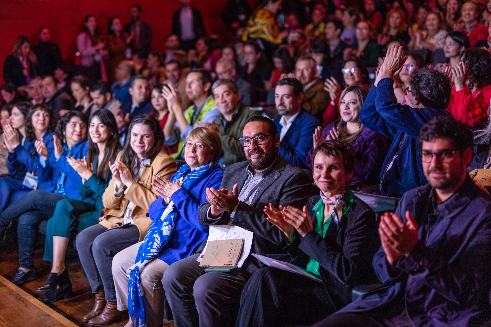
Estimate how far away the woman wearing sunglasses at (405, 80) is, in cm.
318.6
